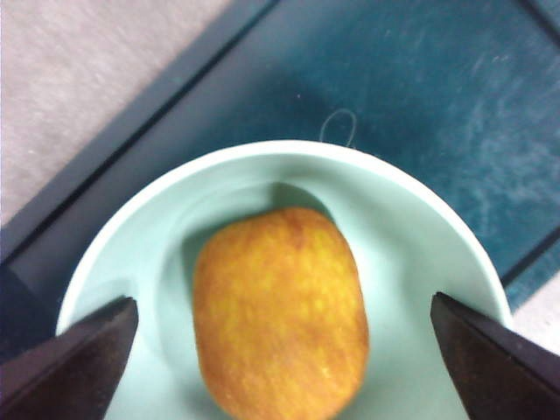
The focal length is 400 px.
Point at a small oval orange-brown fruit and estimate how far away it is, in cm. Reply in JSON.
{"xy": [283, 343], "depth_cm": 11.3}
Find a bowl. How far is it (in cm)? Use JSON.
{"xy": [415, 251], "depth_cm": 13.6}
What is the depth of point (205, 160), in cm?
10.8
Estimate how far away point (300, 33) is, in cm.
16.0
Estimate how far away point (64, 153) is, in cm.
16.7
